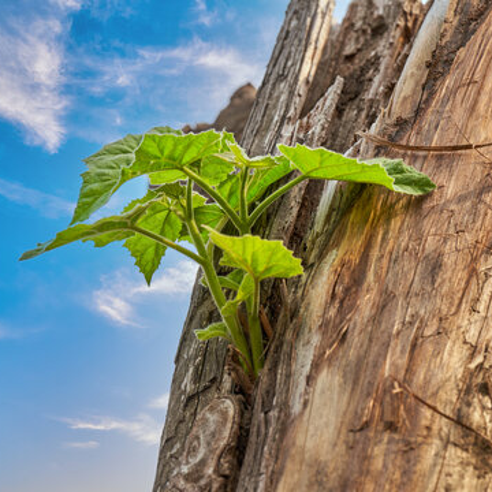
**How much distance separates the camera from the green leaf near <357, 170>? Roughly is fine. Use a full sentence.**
Seen from the camera, the green leaf near <357, 170> lies at a depth of 16 inches.

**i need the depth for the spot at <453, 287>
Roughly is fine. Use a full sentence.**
The range from the camera to the spot at <453, 287> is 15 inches.

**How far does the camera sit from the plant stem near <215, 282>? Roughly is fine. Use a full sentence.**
The plant stem near <215, 282> lies at roughly 16 inches from the camera.

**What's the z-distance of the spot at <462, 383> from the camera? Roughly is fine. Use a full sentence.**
The camera sees the spot at <462, 383> at a depth of 14 inches.

